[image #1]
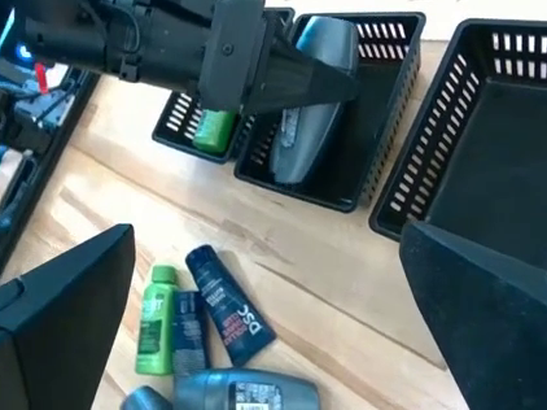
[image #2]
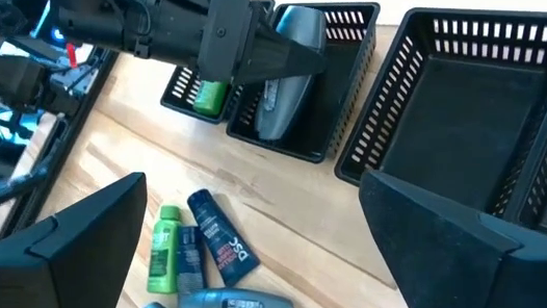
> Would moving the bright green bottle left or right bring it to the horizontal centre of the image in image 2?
right
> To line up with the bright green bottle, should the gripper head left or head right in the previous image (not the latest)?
left
